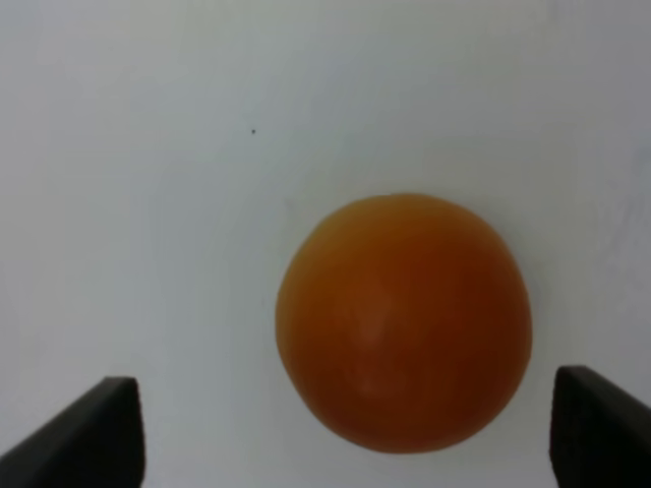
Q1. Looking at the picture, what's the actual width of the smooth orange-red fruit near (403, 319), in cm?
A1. About 6.5 cm.

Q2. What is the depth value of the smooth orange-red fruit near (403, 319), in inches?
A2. About 5.3 in.

